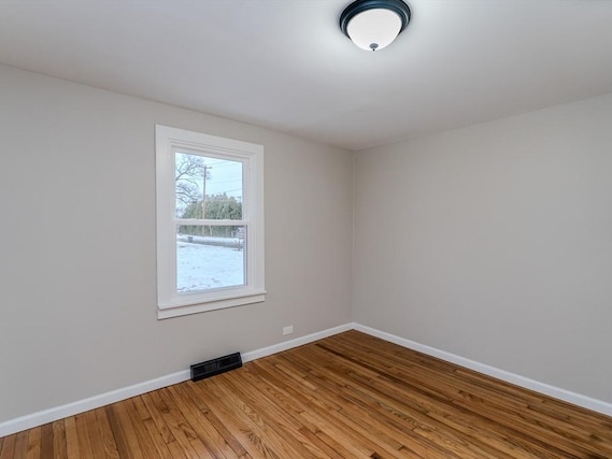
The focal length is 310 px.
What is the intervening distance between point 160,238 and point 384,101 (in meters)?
2.27

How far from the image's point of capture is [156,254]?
9.19ft

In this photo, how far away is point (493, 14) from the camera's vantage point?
155cm

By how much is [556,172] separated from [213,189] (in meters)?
3.13

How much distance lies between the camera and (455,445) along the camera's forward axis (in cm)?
203

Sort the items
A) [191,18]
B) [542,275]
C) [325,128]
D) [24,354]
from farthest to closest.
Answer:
[325,128], [542,275], [24,354], [191,18]

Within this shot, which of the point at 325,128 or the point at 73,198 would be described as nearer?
the point at 73,198

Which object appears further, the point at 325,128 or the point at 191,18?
the point at 325,128

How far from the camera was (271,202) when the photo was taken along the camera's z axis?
11.6 ft

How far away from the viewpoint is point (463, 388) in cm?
275

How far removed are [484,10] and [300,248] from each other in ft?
9.22

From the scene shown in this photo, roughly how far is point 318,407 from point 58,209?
2475 millimetres

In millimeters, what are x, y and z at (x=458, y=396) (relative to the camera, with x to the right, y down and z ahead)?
(1299, 1414, 2626)

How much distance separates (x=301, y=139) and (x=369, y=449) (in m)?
3.11

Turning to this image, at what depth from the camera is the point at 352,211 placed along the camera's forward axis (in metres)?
4.40

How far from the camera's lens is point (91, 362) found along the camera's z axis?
2503 millimetres

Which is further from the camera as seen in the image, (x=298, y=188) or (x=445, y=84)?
(x=298, y=188)

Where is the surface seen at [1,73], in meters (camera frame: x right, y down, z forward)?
(-2.04, -1.05, 2.19)

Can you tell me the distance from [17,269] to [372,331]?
11.8 feet

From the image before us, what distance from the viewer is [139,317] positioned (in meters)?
2.71

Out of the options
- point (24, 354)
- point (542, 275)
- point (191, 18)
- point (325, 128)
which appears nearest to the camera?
point (191, 18)

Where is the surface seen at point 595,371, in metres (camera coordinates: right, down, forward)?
(2.30, 1.12, 2.41)

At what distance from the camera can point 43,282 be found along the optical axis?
2.34 m
